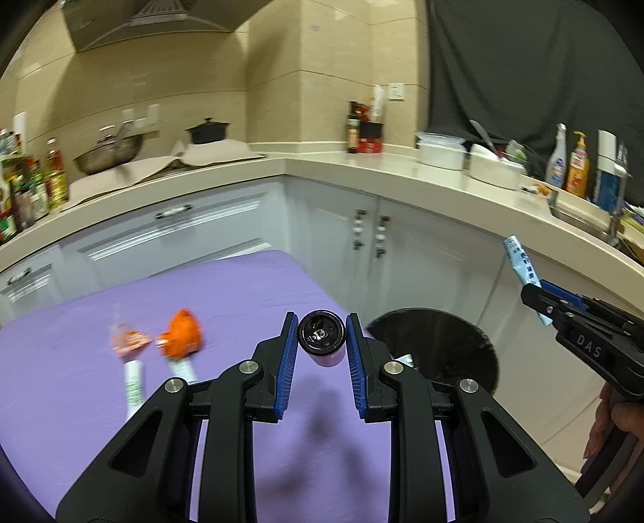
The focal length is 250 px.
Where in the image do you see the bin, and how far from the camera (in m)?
(455,342), 0.462 m

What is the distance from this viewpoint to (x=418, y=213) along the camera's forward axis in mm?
542

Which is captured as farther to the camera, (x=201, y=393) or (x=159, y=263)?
(x=159, y=263)

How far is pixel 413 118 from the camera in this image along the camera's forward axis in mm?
953

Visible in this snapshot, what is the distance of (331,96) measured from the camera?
3.016 ft

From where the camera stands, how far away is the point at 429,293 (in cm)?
58.8

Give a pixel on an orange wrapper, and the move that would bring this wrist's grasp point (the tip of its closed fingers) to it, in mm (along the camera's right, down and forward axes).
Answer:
(181, 334), offset (-145, 42, 87)

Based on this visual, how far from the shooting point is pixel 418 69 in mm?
834

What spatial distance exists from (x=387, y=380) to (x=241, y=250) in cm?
84.9

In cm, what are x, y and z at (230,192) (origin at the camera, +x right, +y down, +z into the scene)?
(-30.1, -22.0, 74.6)

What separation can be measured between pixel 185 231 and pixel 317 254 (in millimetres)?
459

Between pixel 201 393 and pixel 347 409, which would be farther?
pixel 347 409

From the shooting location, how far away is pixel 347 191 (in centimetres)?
67.9

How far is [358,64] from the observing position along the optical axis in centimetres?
92.7

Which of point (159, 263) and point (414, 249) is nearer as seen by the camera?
point (414, 249)

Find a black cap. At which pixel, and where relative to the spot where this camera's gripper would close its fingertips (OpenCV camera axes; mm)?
(322, 339), offset (0, 2, -19)

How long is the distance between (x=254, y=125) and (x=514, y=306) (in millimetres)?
1331

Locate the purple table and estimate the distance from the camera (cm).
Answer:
(226,294), 33.4 cm

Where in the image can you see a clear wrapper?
(127, 342)

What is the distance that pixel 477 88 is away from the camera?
2.354ft

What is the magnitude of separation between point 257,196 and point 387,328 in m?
0.613

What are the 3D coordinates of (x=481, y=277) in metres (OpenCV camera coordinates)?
(0.348, 0.037, 0.465)
